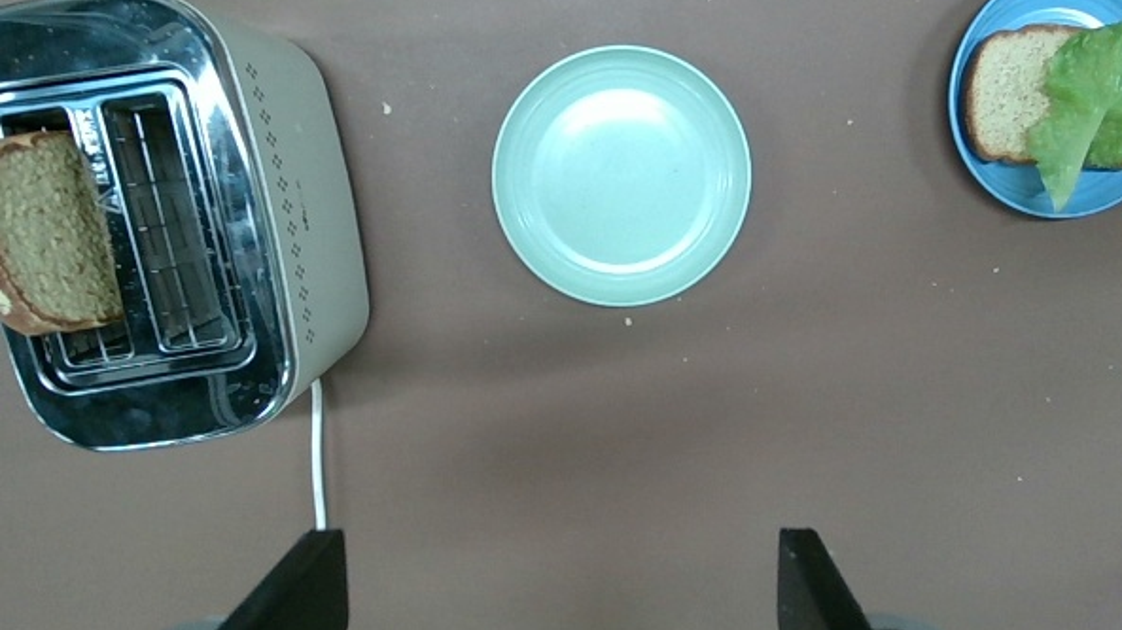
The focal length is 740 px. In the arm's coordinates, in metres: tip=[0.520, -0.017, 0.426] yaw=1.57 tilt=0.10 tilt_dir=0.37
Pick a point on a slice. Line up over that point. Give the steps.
Slice: pixel (57, 254)
Where the gripper would land: (579, 249)
Gap right in the picture ≈ -0.272 m
Gap up in the picture ≈ 0.035 m
Picture right, in the arm's axes = (cos(yaw), sin(yaw)) = (cos(1.57), sin(1.57)) = (0.001, 1.000)
Picture up, in the arm's axes = (-sin(yaw), cos(yaw)) = (-1.000, 0.001)
Move = gap right × picture right + gap up × picture up = -0.272 × (0.001, 1.000) + 0.035 × (-1.000, 0.001) = (-0.035, -0.272) m
Target = tip + move = (0.520, -0.017) + (-0.035, -0.272) = (0.485, -0.289) m
Distance to move = √((-0.035)² + (-0.272)²) = 0.274 m
Lined up before the move (within 0.02 m)? 0.274 ≥ 0.02, so no
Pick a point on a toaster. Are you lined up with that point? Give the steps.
Toaster: pixel (195, 112)
Where the gripper would land: (579, 249)
Gap right in the picture ≈ -0.199 m
Gap up in the picture ≈ 0.106 m
Picture right, in the arm's axes = (cos(yaw), sin(yaw)) = (cos(1.57), sin(1.57)) = (0.001, 1.000)
Picture up, in the arm's axes = (-sin(yaw), cos(yaw)) = (-1.000, 0.001)
Move = gap right × picture right + gap up × picture up = -0.199 × (0.001, 1.000) + 0.106 × (-1.000, 0.001) = (-0.106, -0.199) m
Target = tip + move = (0.520, -0.017) + (-0.106, -0.199) = (0.414, -0.216) m
Distance to move = √((-0.106)² + (-0.199)²) = 0.225 m
Lined up (within 0.02 m)? 0.225 ≥ 0.02, so no
